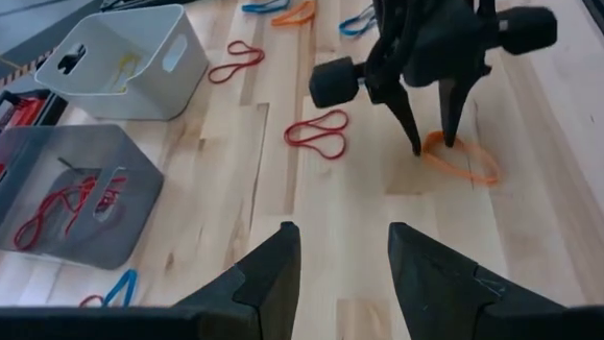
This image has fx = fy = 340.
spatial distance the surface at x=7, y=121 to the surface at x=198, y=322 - 77.6 inches.
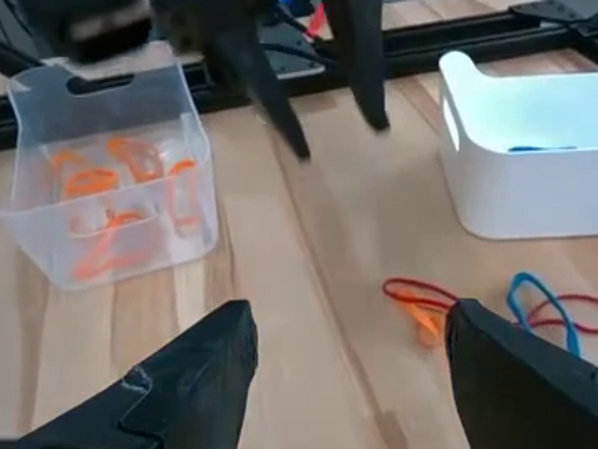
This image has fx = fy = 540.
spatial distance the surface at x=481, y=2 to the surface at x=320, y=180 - 16.0 inches.
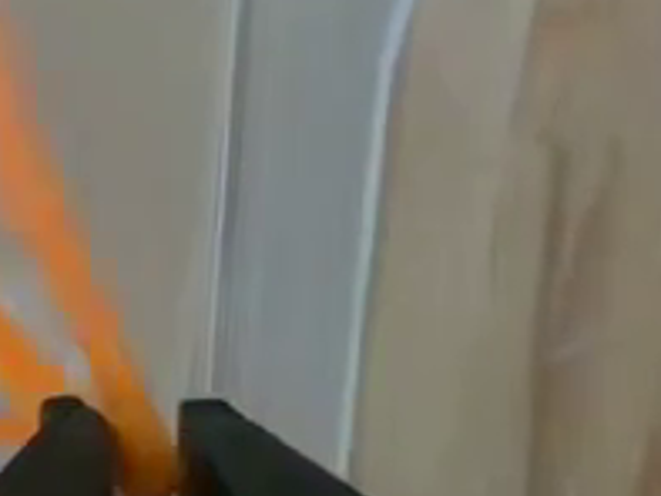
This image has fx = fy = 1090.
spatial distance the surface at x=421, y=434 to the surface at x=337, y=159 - 2.1 inches.
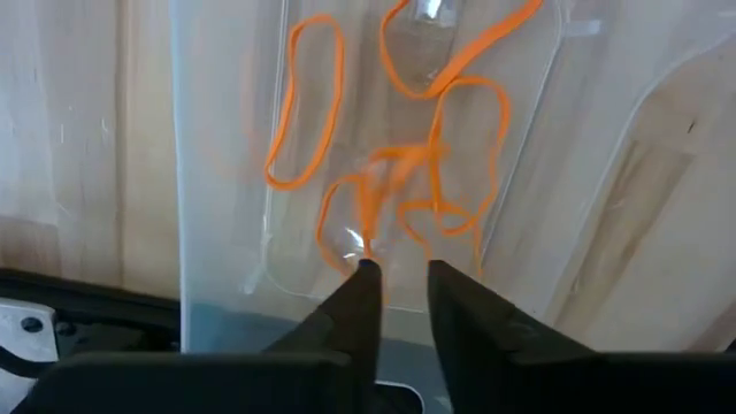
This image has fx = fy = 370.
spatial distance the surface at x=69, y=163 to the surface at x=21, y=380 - 4.9 inches.
